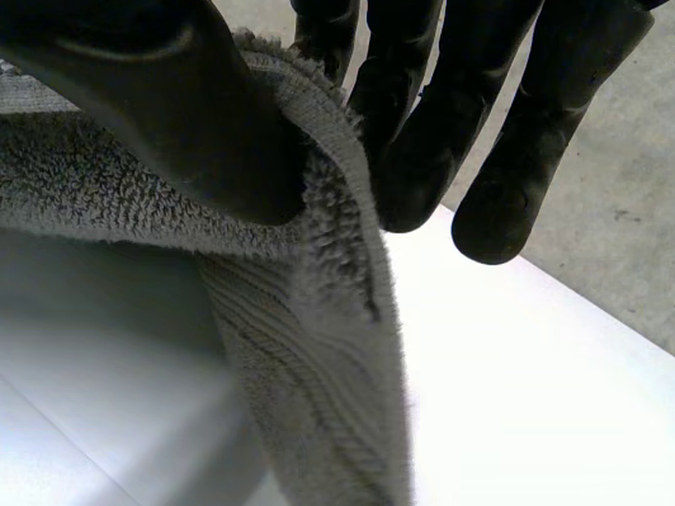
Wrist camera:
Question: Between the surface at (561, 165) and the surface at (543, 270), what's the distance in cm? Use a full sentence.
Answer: Between the surface at (561, 165) and the surface at (543, 270), the distance is 12.9 cm.

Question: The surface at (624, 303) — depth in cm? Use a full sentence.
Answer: The range from the camera to the surface at (624, 303) is 60.4 cm.

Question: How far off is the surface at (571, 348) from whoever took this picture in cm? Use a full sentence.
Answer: In camera coordinates, the surface at (571, 348) has a depth of 50.5 cm.

